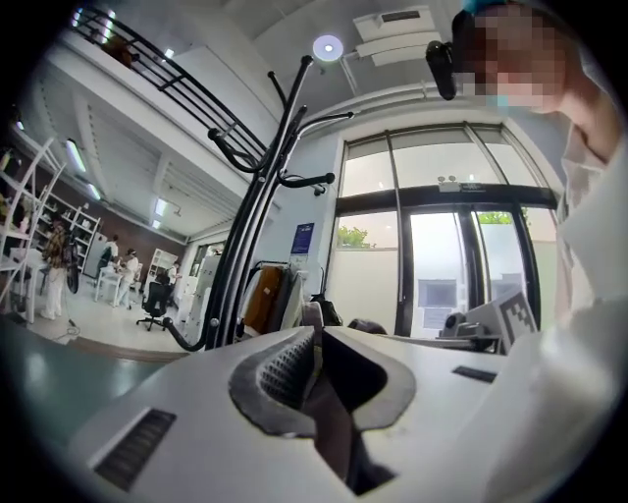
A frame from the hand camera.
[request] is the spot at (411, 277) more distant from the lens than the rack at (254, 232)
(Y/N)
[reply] Y
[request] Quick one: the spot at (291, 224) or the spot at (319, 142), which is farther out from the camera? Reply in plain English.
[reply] The spot at (319, 142) is further away.
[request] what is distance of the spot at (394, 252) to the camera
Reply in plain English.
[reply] Somewhere near 1.63 meters.
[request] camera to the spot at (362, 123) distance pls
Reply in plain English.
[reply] I'd estimate 2.30 meters.
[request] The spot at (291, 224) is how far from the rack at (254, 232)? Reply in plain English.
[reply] Straight line: 2.01 meters.
